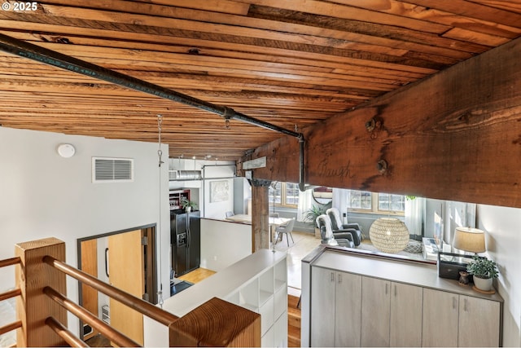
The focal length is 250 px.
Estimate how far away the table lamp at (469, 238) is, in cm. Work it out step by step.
Edges: (452, 241), (485, 241)
Physical size: about 37.4 cm
Size in the image = 485 - 452 = 33 px
Distance = focal length * physical size / size in the image = 250 * 37.4 / 33 = 283.3 cm
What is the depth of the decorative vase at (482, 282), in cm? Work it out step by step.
Edges: (473, 282), (492, 285)
Physical size: about 20.5 cm
Size in the image = sqrt((492 - 473)^2 + (285 - 282)^2) = 19 px
Distance = focal length * physical size / size in the image = 250 * 20.5 / 19 = 269.7 cm
